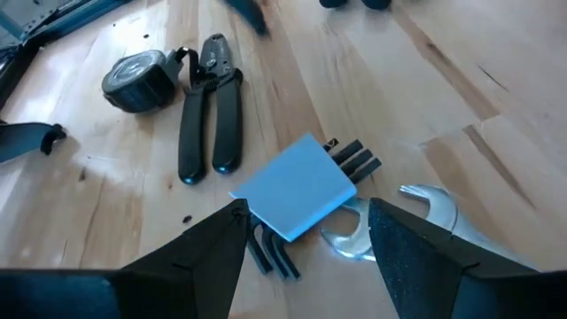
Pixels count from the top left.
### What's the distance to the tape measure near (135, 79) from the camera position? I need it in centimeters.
22.9 cm.

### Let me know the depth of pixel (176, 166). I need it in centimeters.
20.7 cm.

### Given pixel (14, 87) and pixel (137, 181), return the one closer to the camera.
Pixel (137, 181).

